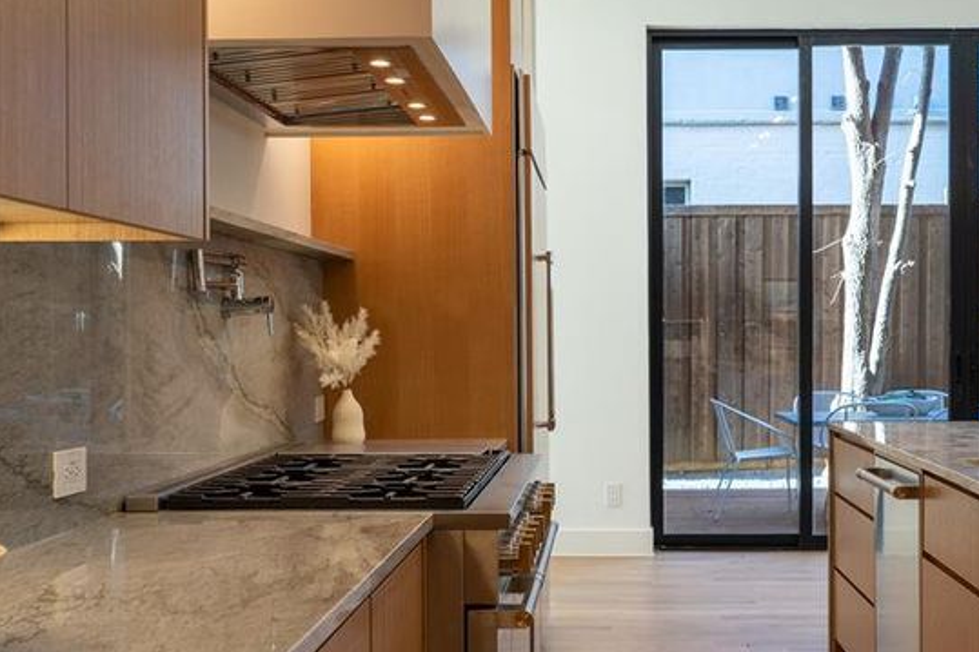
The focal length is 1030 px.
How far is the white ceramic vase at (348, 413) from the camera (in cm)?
307.8
